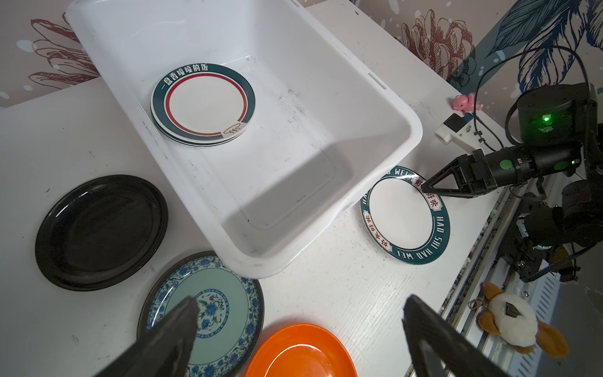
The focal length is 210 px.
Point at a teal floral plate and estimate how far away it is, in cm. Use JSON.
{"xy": [229, 296], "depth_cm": 29.8}
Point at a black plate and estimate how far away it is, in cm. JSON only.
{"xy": [101, 232], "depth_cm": 29.6}
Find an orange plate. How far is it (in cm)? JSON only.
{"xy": [304, 351], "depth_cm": 28.7}
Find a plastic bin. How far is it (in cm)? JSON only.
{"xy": [264, 189], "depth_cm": 37.4}
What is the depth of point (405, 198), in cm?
42.2
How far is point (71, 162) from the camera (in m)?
0.334
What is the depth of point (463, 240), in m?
0.412
